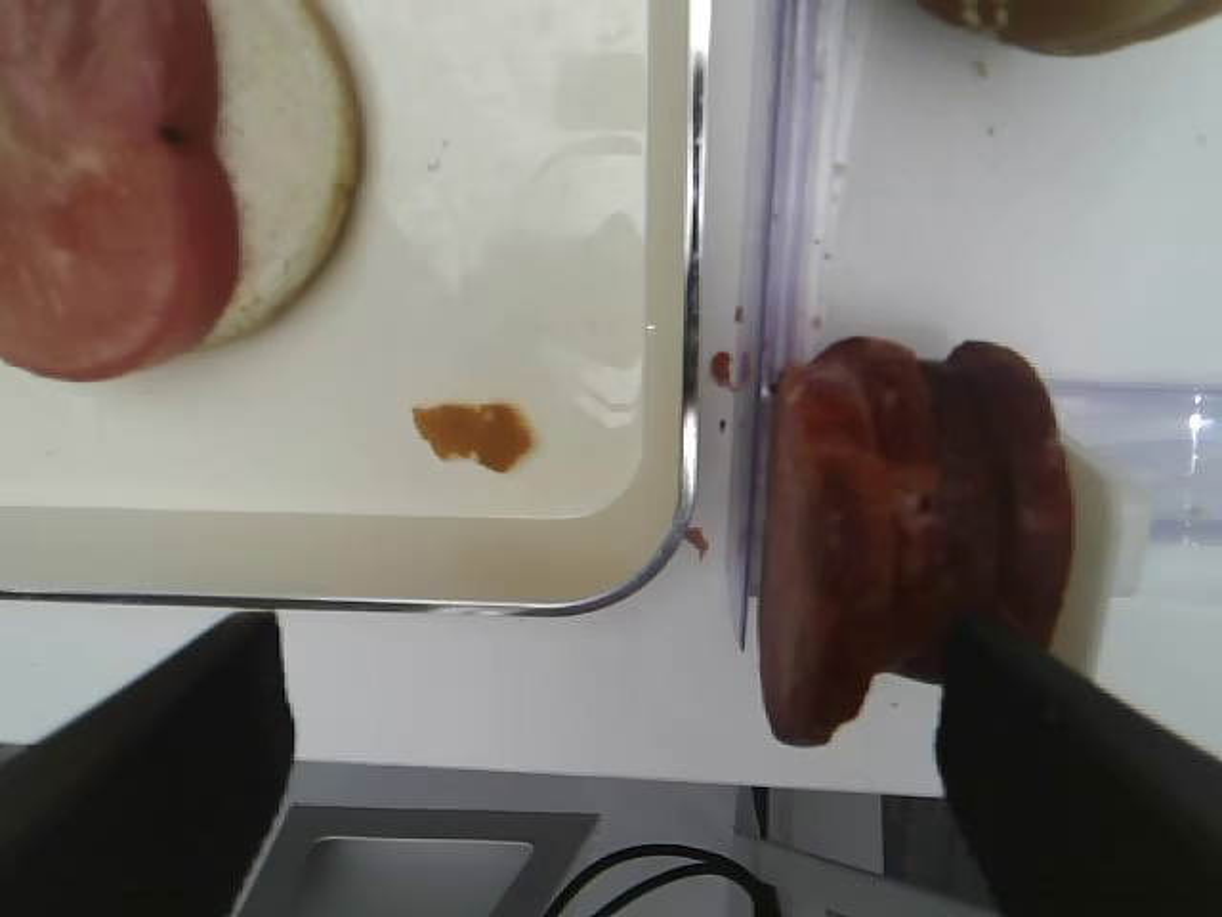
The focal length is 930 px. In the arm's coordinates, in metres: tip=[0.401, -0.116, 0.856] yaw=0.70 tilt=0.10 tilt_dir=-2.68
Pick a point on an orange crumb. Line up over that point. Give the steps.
Orange crumb: pixel (472, 434)
Spot straight below the gripper: (653, 442)
Error right in the picture ≈ -0.039 m
Error up in the picture ≈ 0.000 m
Picture right, in the arm's axes = (cos(yaw), sin(yaw)) = (cos(0.70), sin(0.70)) = (0.765, 0.644)
Picture up, in the arm's axes = (-sin(yaw), cos(yaw)) = (-0.644, 0.765)
Move = error right × picture right + error up × picture up = -0.039 × (0.765, 0.644) + 0.000 × (-0.644, 0.765) = (-0.030, -0.025) m
New position = tip + move = (0.401, -0.116) + (-0.030, -0.025) = (0.371, -0.141) m
Length of the move = √((-0.030)² + (-0.025)²) = 0.039 m
Lined up already (within 0.02 m)? 0.039 ≥ 0.02, so no
